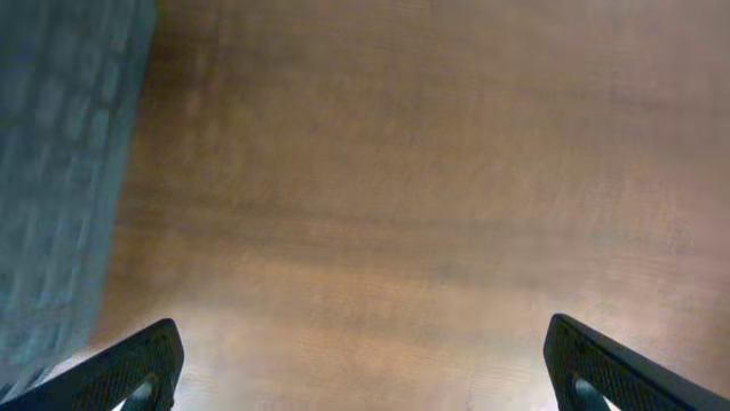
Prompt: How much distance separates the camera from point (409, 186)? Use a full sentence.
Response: Looking through the camera, point (409, 186) is about 11.8 inches away.

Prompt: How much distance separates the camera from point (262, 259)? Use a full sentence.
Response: Looking through the camera, point (262, 259) is about 11.7 inches away.

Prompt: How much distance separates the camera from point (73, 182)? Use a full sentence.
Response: Looking through the camera, point (73, 182) is about 9.8 inches away.

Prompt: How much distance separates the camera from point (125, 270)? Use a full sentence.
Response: Looking through the camera, point (125, 270) is about 11.8 inches away.

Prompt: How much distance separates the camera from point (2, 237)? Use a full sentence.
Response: Looking through the camera, point (2, 237) is about 7.9 inches away.

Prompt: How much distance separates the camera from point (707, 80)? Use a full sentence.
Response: Looking through the camera, point (707, 80) is about 11.8 inches away.

